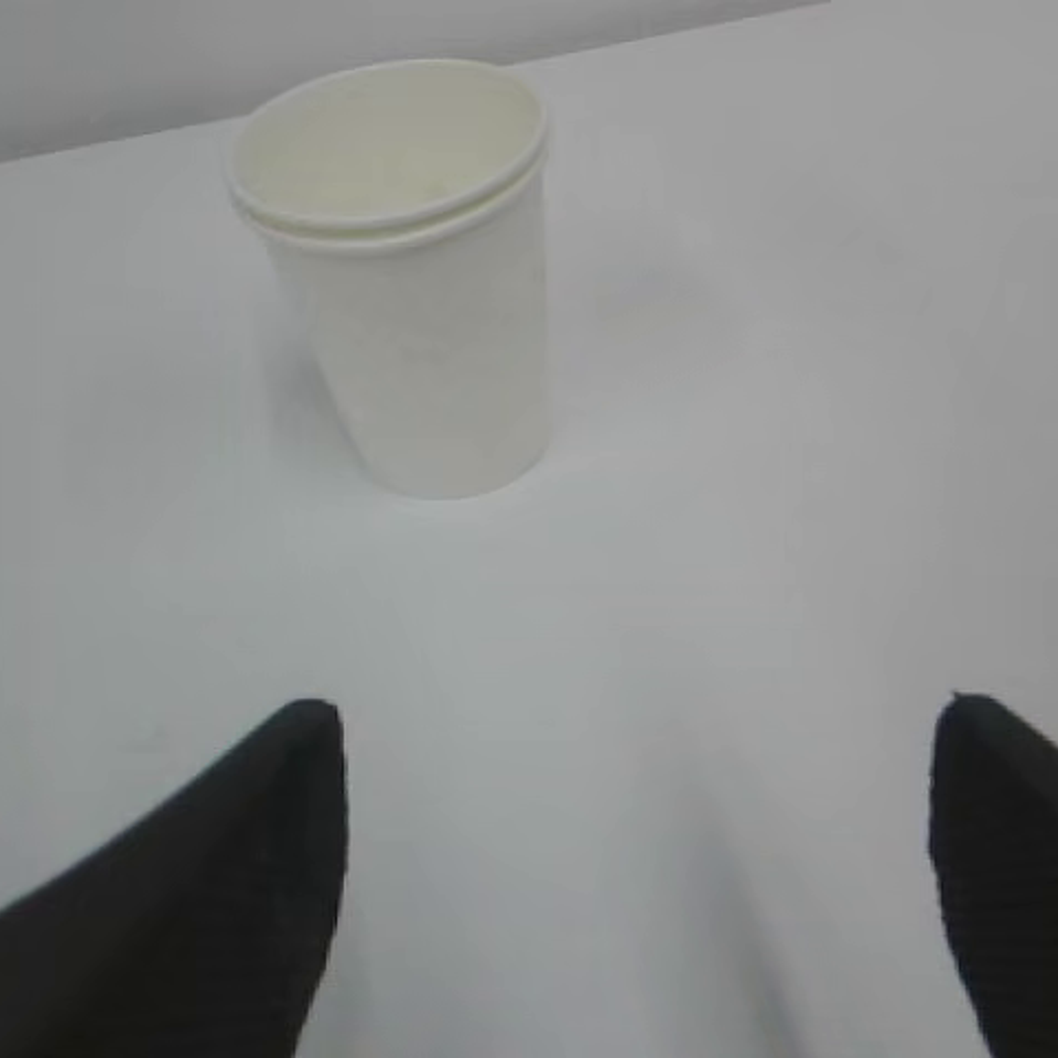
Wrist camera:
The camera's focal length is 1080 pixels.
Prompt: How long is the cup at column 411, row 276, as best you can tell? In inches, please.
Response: 4.1in

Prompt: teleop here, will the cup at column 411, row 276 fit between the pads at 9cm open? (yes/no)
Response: Yes

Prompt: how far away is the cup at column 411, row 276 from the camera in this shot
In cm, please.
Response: 22.6cm

